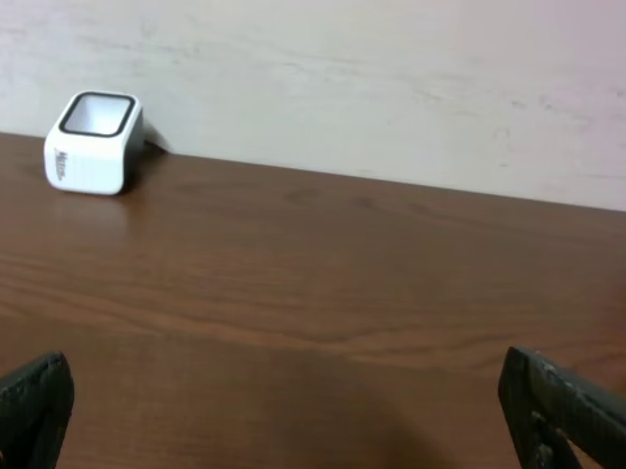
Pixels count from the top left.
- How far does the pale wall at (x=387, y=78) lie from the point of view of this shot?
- 54.0 centimeters
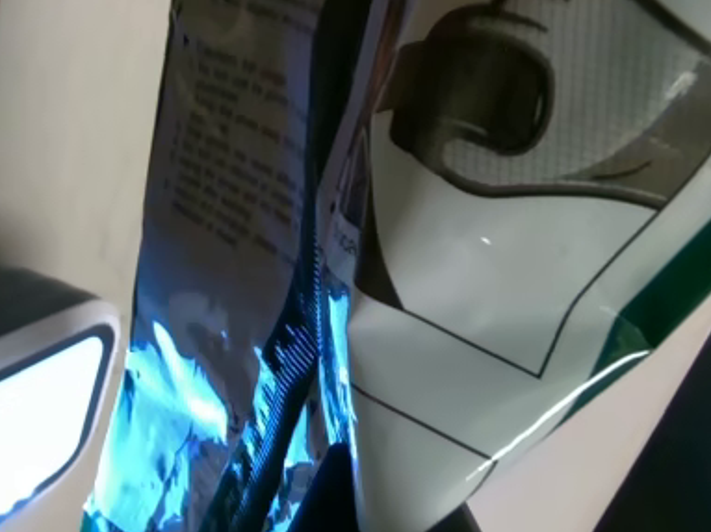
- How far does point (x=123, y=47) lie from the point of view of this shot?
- 25.2 centimeters
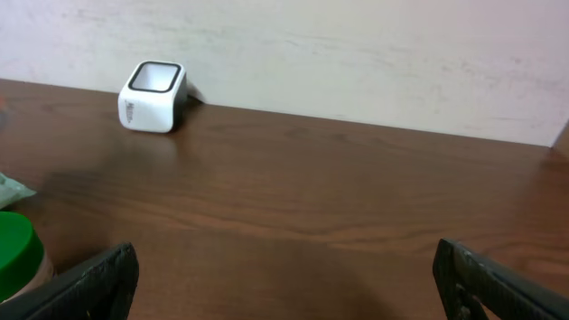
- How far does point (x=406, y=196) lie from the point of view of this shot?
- 41.1 centimeters
